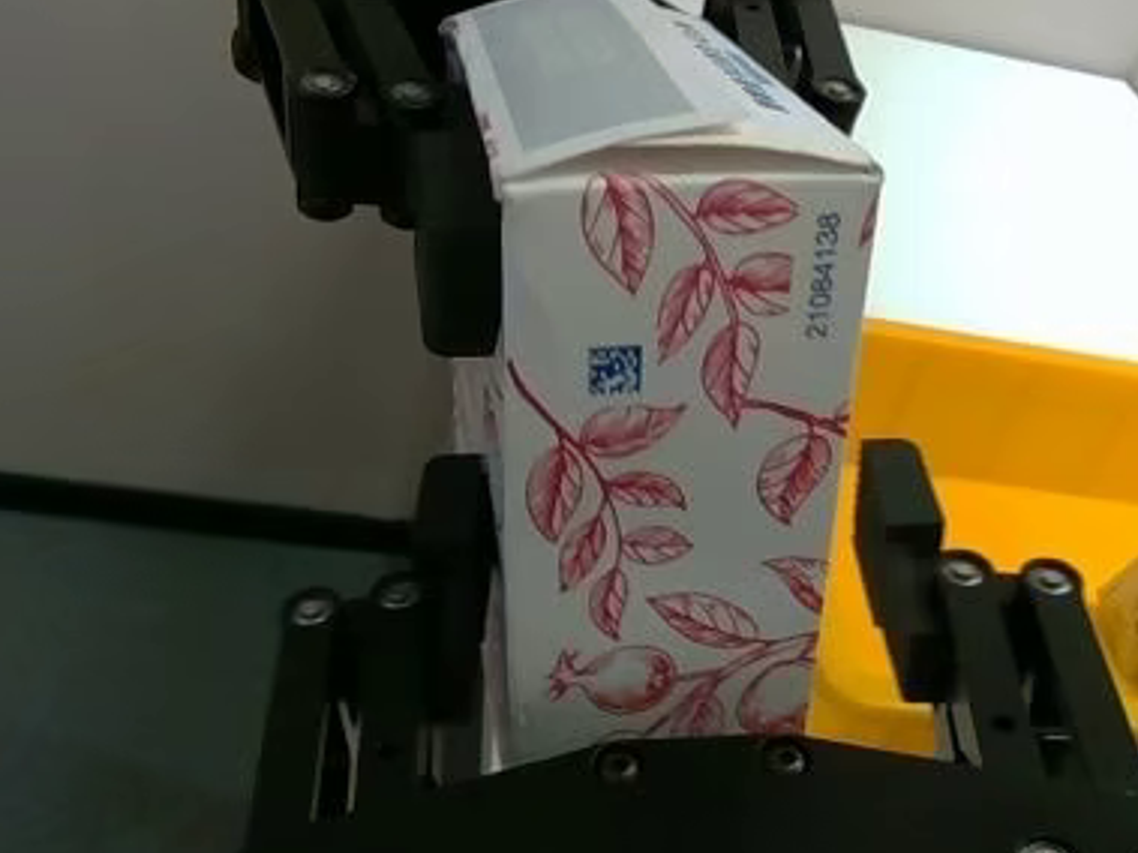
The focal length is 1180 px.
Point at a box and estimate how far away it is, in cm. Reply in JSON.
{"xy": [677, 458], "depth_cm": 12.6}
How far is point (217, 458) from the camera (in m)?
1.149
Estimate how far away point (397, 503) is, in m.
1.195
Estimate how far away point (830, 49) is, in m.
0.168
